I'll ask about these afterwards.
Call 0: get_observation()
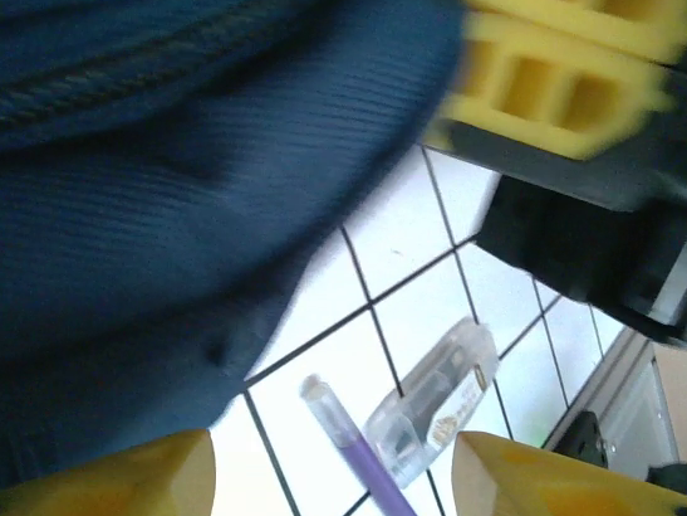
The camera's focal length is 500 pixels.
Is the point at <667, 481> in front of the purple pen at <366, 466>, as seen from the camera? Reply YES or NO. NO
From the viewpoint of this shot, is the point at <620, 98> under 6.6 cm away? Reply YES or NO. NO
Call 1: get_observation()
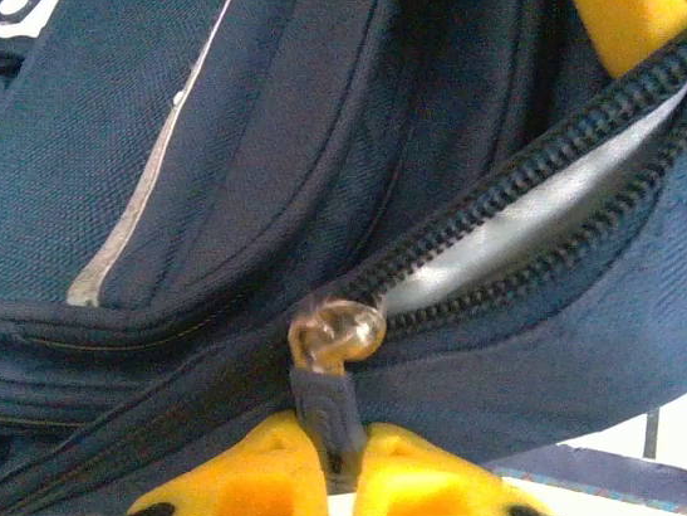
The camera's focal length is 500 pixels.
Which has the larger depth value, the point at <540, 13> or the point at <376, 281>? the point at <540, 13>
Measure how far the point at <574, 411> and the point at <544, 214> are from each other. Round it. about 4 cm
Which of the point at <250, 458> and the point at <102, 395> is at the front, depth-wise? the point at <250, 458>
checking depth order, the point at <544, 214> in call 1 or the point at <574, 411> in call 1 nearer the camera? the point at <544, 214> in call 1
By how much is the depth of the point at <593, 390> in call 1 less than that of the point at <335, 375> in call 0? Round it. 20 cm
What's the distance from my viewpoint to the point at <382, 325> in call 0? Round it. about 31 cm
